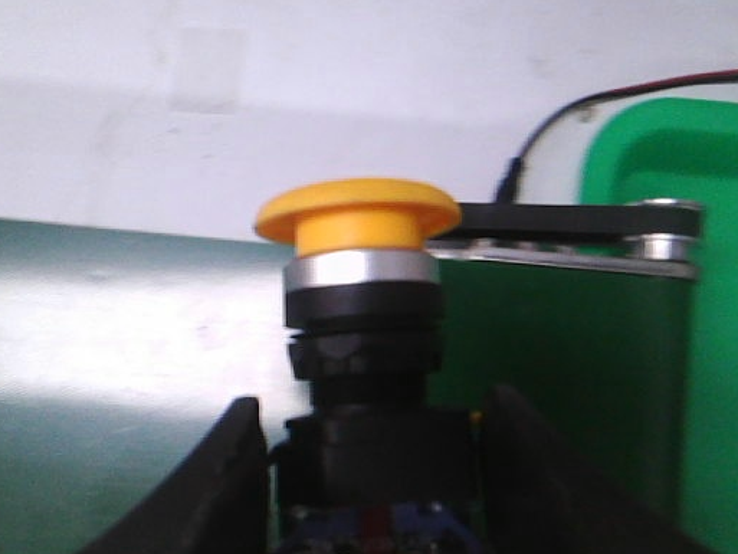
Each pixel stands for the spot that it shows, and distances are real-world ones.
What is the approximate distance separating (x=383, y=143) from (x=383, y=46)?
1.82 inches

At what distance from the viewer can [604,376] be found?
233mm

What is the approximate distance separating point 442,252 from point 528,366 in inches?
1.86

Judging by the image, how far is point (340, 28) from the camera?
12.75 inches

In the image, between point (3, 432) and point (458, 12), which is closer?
point (3, 432)

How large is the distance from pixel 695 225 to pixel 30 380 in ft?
0.73

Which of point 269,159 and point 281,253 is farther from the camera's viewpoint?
point 269,159

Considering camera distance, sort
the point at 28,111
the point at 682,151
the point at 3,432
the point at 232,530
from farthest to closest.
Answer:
1. the point at 28,111
2. the point at 682,151
3. the point at 3,432
4. the point at 232,530

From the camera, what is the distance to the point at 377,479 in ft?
0.34

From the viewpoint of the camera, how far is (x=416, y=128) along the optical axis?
1.043 ft

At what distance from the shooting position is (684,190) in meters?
0.31

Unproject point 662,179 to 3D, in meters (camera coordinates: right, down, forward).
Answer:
(0.128, -0.043, 0.306)

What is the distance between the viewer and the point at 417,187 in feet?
0.38

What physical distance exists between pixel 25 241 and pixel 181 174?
8.8 cm

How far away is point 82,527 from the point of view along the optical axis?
0.737 feet

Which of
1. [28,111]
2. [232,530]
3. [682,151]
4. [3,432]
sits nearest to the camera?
[232,530]

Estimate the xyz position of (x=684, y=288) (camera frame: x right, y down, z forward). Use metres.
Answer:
(0.107, 0.004, 0.238)

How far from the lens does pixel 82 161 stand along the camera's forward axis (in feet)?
1.02

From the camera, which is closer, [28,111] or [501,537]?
[501,537]

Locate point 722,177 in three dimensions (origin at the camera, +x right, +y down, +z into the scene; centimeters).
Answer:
(15.5, -4.4, 30.8)

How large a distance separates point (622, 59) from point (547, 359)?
166 mm

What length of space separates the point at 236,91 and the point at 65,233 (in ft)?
0.38

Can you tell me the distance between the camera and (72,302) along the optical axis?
23.3 centimetres
